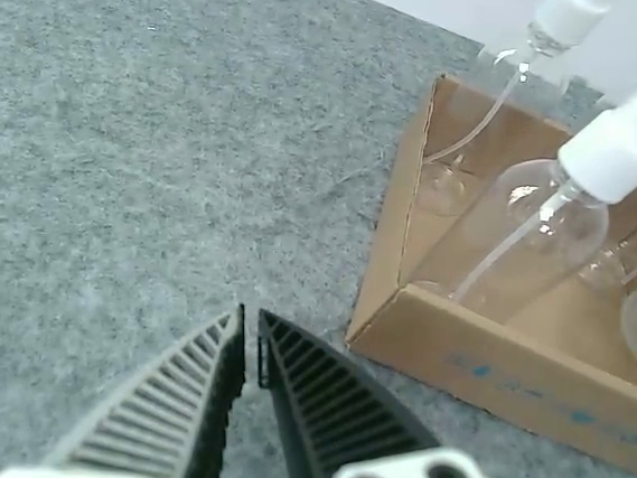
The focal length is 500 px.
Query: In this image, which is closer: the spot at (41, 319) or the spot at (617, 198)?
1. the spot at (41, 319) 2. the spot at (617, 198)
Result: 2. the spot at (617, 198)
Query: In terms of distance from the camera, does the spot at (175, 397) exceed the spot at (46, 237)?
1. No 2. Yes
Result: 1. No
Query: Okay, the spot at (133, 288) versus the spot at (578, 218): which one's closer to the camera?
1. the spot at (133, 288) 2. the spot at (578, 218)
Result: 2. the spot at (578, 218)
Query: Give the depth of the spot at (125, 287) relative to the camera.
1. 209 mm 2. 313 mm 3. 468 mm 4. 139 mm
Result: 1. 209 mm
